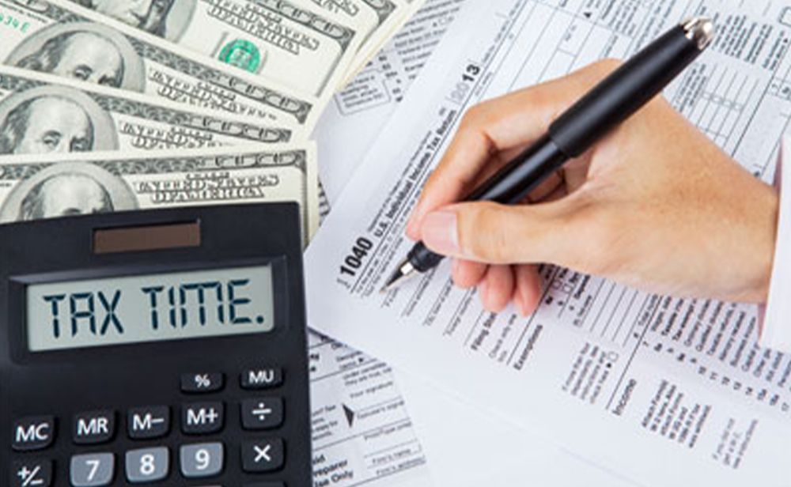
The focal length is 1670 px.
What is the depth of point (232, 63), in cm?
61.1
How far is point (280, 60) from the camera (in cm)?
61.1
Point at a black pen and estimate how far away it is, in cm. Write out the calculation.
Pixel: (581, 126)
Endpoints: (382, 288), (709, 22)
Span in the image = √((709 - 382)² + (288 - 22)²) = 422 px
Actual span ≈ 13.1 cm
Distance = focal length × actual span / span in the image = 1670 × 13.1 / 422 = 51.8 cm
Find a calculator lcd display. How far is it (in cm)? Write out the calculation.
Pixel: (149, 308)
Endpoints: (26, 320), (273, 296)
Span in the image = √((273 - 26)² + (320 - 296)²) = 248 px
Actual span ≈ 8.0 cm
Distance = focal length × actual span / span in the image = 1670 × 8.0 / 248 = 53.9 cm
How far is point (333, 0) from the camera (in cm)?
62.2
